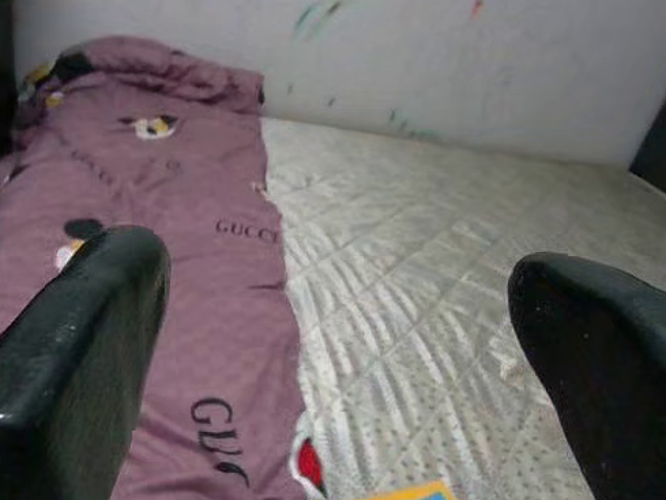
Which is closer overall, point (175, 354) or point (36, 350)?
point (36, 350)

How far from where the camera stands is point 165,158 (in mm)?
1038

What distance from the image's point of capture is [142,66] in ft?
4.195

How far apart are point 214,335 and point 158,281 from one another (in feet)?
1.952

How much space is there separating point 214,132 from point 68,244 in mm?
508

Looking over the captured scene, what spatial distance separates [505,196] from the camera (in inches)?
54.55

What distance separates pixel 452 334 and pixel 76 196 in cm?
62.3

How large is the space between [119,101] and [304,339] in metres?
0.795

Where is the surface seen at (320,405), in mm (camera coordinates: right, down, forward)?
(-15, 179, 642)

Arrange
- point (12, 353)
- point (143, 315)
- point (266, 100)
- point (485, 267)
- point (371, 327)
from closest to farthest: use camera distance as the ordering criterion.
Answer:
point (12, 353) < point (143, 315) < point (371, 327) < point (485, 267) < point (266, 100)

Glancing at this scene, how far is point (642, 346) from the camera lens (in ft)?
0.230

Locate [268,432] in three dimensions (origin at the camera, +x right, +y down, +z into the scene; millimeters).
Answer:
(-65, 183, 556)

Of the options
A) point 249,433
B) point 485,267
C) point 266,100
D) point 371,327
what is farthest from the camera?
point 266,100

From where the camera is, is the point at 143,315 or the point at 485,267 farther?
the point at 485,267

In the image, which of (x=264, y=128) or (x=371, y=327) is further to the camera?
(x=264, y=128)

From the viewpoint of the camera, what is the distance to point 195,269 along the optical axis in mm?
778

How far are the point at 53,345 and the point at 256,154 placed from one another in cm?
113.0

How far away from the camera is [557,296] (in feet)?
0.292

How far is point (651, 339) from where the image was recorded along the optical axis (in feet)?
0.228

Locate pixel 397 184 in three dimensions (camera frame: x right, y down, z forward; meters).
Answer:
(0.147, -0.152, 1.282)

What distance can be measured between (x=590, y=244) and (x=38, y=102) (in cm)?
129.9

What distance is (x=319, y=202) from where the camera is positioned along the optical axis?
1101mm

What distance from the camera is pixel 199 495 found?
0.435 m
